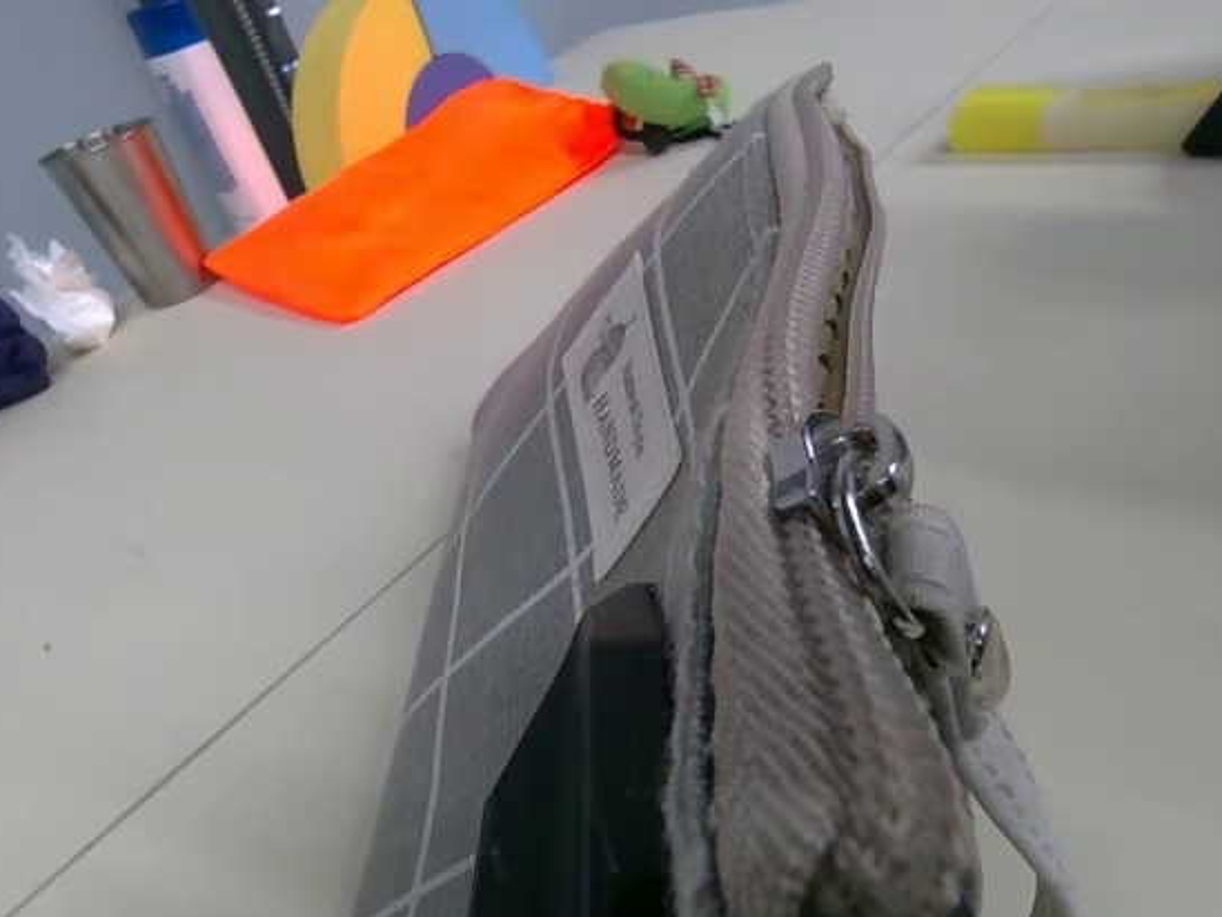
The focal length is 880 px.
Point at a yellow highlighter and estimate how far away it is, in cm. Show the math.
Location: (998, 116)
Edges: (951, 120), (1202, 115)
Span in the image = sqrt((1202 - 951)**2 + (120 - 115)**2) = 251 px
Real span ~ 8.4 cm
Depth = focal length * real span / span in the image = 880 * 8.4 / 251 = 29.5 cm
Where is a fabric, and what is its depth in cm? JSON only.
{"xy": [504, 145], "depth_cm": 45.7}
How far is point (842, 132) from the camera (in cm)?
12.6
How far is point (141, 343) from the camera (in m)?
0.455
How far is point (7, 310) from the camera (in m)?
0.425
